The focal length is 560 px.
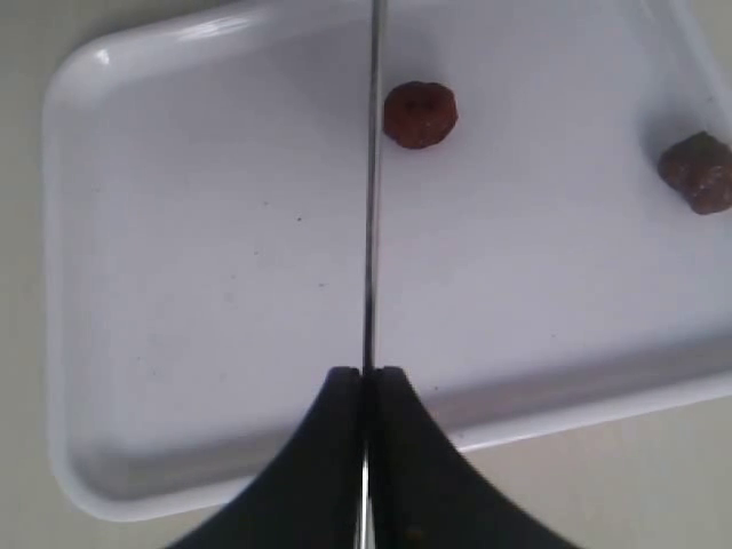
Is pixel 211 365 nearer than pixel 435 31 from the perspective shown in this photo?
Yes

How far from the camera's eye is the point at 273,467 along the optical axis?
0.259 ft

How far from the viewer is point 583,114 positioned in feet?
0.697

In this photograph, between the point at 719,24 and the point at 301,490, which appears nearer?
the point at 301,490

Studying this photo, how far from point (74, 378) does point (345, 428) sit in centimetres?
15.4

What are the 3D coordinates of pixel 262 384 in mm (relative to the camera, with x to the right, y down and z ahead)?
(-36, 47, 198)

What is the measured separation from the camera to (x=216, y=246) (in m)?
0.216

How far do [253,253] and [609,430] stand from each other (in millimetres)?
136

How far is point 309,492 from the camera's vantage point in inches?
2.84

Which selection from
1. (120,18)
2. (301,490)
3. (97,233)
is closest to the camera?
(301,490)

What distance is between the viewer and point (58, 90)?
0.242 m

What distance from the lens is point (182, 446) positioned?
0.640 feet

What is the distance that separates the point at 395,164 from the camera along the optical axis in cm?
21.6

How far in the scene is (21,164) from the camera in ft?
0.791

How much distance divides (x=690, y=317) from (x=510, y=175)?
0.248 ft

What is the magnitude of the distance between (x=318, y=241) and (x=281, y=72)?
0.077 meters

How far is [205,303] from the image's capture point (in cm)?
21.0

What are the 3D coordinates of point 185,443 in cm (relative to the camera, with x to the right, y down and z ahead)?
(-6.2, 6.6, 19.5)

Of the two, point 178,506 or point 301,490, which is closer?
point 301,490

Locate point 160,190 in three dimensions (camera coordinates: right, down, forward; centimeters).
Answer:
(-8.2, -2.5, 22.7)

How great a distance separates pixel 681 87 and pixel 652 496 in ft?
0.471

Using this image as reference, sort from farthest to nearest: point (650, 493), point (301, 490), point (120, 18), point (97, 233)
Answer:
point (120, 18), point (97, 233), point (650, 493), point (301, 490)

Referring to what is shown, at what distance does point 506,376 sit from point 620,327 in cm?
4.1
